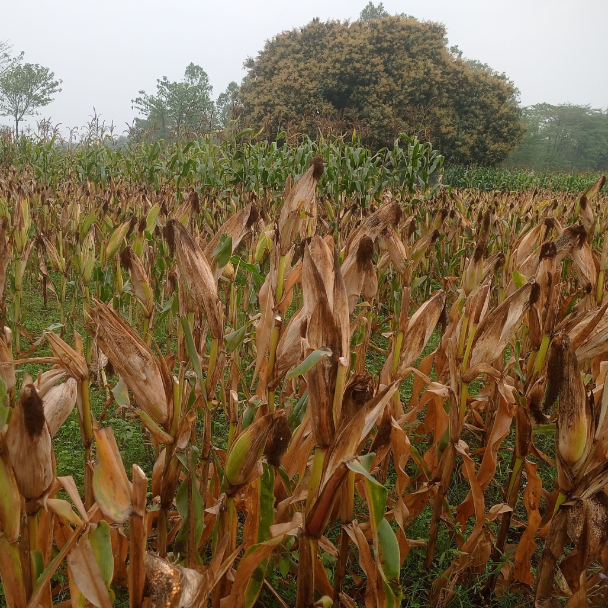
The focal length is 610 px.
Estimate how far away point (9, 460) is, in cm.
79.3
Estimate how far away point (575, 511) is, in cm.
107.7
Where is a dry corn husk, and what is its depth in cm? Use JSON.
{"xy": [324, 333], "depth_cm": 92.9}
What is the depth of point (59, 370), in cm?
110.2
